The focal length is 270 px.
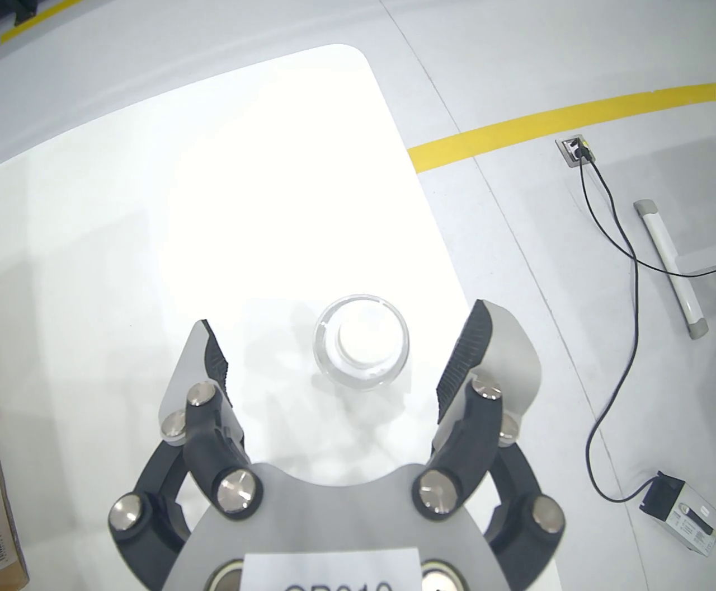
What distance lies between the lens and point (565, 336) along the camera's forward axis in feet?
2.50

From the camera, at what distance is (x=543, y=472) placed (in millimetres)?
710

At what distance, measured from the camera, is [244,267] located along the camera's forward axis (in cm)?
21.0

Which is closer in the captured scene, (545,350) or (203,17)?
(545,350)

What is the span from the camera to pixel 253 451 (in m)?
0.19

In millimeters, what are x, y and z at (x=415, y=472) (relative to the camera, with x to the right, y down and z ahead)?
(15, 41, 61)

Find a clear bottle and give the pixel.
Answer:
[361,342]

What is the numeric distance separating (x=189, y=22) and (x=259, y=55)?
1.327 ft

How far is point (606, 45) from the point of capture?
1.03 meters

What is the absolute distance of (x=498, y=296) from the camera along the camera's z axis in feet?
2.62

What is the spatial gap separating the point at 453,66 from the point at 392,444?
1.35 meters

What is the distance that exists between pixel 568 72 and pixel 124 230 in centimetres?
160.1

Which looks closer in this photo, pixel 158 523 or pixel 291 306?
pixel 158 523

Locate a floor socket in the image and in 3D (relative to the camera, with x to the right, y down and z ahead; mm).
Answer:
(572,146), at (813, -537, 903)

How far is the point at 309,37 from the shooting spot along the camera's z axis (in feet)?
3.40

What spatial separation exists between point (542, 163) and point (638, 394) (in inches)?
30.95

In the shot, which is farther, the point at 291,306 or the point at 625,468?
the point at 625,468

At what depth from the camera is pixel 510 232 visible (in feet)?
2.75

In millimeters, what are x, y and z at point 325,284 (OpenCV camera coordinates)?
(-18, -7, 208)
